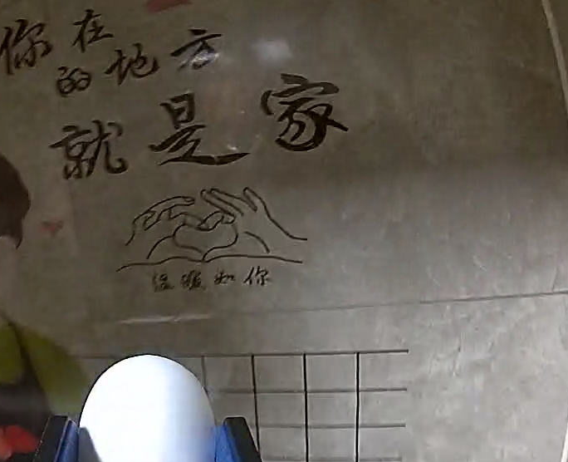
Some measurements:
<question>Is the spot at 414,412 less than 500 mm from the camera? Return a boolean.</question>
<answer>true</answer>
<question>distance from camera to the spot at 333,110?</question>
<answer>approx. 361 mm</answer>
<question>I want to know how far the spot at 11,175 is from the camera.</question>
<answer>approx. 403 mm</answer>
<question>Along the viewing direction, how far away is the spot at 169,183?</question>
<answer>approx. 383 mm</answer>
<question>What's the z-distance of the spot at 417,148 from the camera?</question>
<answer>approx. 355 mm</answer>
<question>Give me the range from the camera to the spot at 121,417.</question>
<answer>approx. 109 mm</answer>
